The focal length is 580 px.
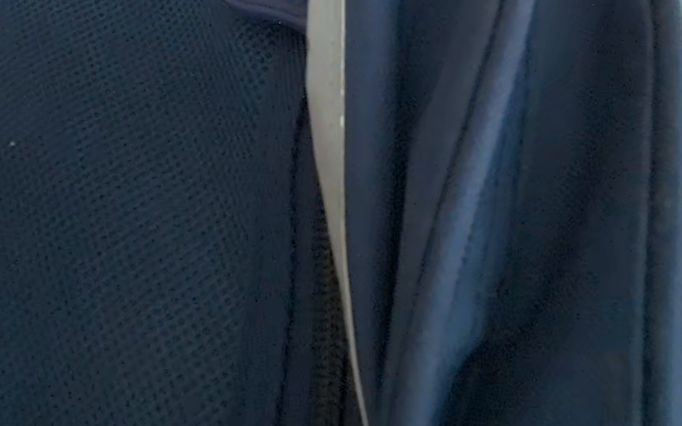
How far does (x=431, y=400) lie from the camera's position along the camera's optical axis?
8.5 cm

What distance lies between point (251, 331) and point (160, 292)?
0.024 meters

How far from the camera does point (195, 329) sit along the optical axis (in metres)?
0.133

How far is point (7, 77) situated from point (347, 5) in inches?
3.88

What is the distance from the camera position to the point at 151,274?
13.8 cm

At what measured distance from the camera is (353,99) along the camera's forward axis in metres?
0.109

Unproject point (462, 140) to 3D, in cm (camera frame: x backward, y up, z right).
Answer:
(-9.0, 1.1, 2.0)

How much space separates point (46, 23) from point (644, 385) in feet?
0.522

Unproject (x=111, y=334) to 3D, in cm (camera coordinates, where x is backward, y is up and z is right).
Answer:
(-13.8, -2.4, -5.0)

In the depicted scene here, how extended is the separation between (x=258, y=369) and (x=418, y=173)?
0.054m

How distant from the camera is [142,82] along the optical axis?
0.149m

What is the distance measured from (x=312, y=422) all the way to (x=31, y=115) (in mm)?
102

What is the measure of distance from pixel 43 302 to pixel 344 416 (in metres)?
0.076

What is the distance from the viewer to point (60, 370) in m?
0.139

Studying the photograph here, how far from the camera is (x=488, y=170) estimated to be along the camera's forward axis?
0.091 meters

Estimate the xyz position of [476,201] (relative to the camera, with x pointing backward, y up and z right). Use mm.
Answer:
(-90, 2, 22)

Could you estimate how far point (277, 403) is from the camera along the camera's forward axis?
0.401ft

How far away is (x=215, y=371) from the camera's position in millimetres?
130
